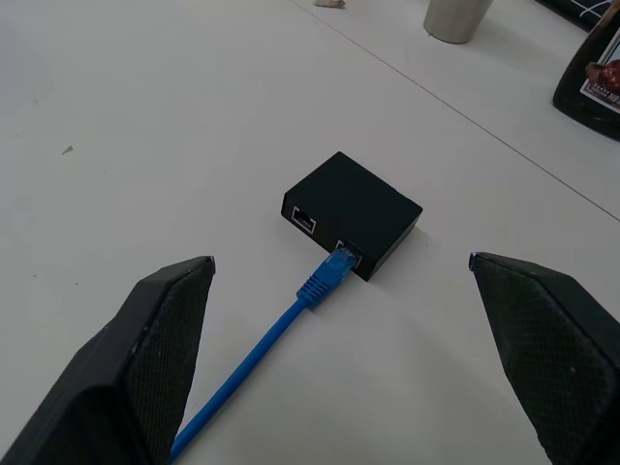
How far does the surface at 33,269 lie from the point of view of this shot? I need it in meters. 0.157
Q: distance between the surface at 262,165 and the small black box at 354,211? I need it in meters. 0.063
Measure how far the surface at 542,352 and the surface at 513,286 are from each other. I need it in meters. 0.015
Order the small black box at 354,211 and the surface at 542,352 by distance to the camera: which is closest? surface at 542,352
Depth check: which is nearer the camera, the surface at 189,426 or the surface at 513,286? surface at 513,286
